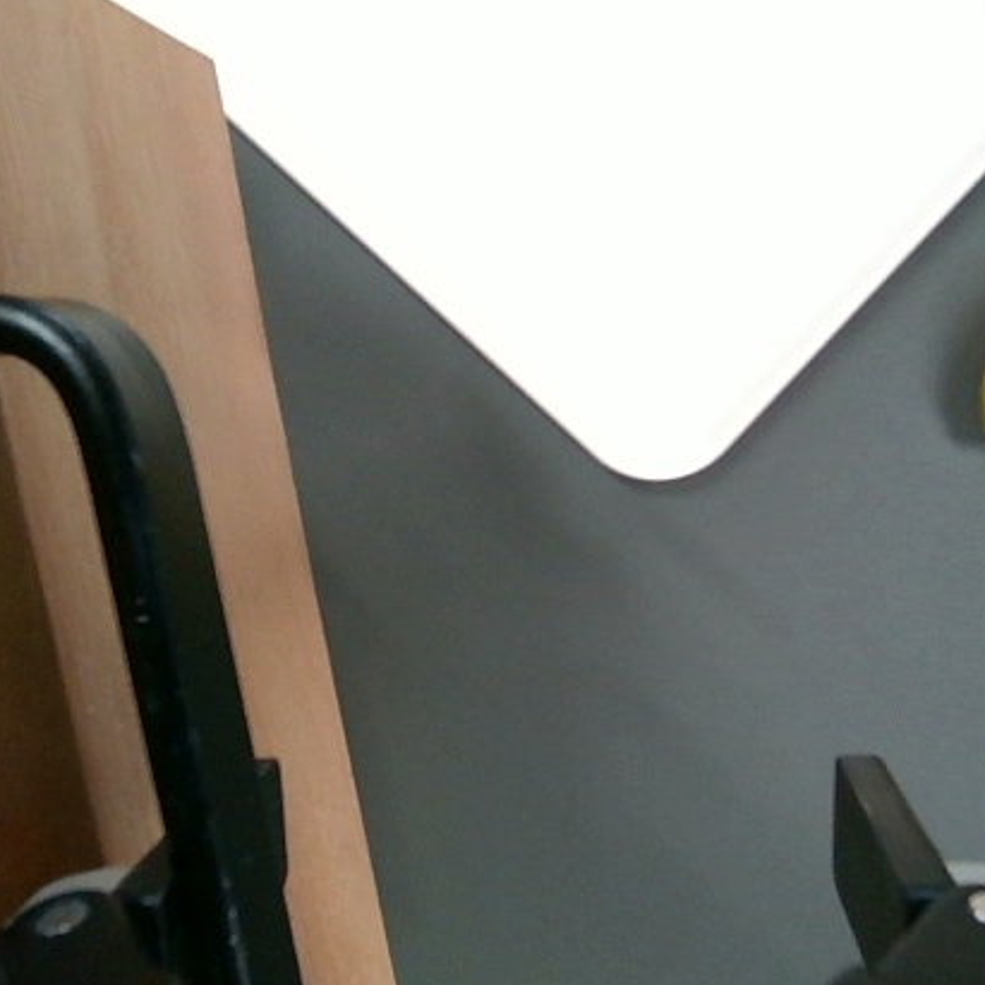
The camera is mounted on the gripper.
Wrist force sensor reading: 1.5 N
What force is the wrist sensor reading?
1.5 N
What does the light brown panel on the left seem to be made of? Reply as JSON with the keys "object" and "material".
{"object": "light brown panel", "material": "wood or wood-effect board"}
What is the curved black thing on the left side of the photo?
It looks like a black handle, in front of a wooden surface.
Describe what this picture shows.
A close view from above a grey surface shows a bright white object with a rounded corner, a light brown wooden piece with a curved black handle on the left, dark gripper fingers at the bottom edge and a sliver of something yellow at the right.
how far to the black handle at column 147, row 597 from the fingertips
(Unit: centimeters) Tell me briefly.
The fingertips are 7.5 cm from the black handle at column 147, row 597.
